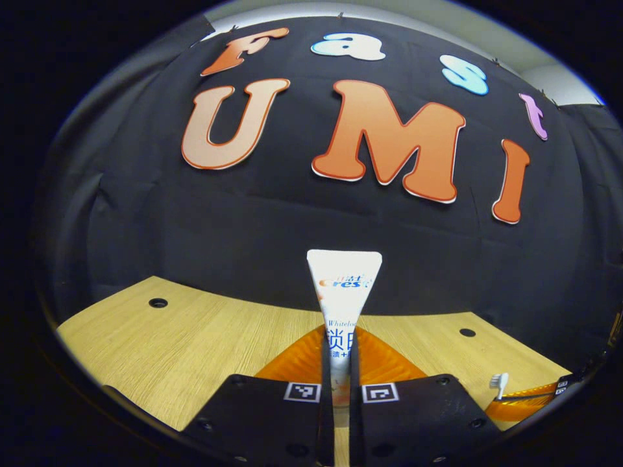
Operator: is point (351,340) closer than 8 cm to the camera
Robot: No.
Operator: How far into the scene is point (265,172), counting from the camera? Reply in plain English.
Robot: The estimated depth of point (265,172) from the camera is 48.2 cm.
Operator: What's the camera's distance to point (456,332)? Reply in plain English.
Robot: Point (456,332) has a depth from the camera of 46.1 cm.
